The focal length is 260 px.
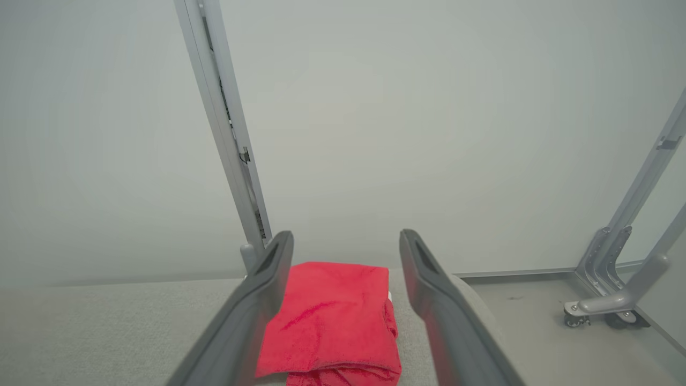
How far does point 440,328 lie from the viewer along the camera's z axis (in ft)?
0.220

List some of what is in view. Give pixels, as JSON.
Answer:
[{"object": "garment", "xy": [332, 317]}]
